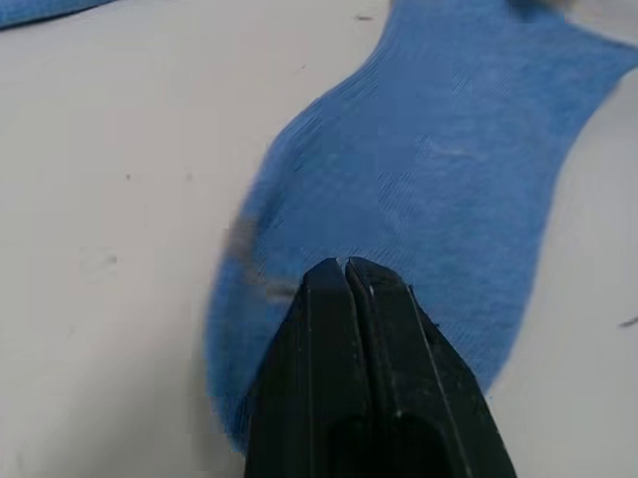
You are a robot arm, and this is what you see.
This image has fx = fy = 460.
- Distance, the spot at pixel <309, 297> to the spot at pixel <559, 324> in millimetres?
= 68
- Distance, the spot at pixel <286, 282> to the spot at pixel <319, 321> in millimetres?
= 36
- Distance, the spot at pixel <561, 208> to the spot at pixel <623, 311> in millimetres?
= 32
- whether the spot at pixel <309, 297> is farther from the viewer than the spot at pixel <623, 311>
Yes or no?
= No
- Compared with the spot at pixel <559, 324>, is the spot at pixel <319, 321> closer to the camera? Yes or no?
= Yes
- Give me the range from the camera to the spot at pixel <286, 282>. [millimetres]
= 104
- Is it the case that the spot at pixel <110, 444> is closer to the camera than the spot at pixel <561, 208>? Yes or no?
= Yes
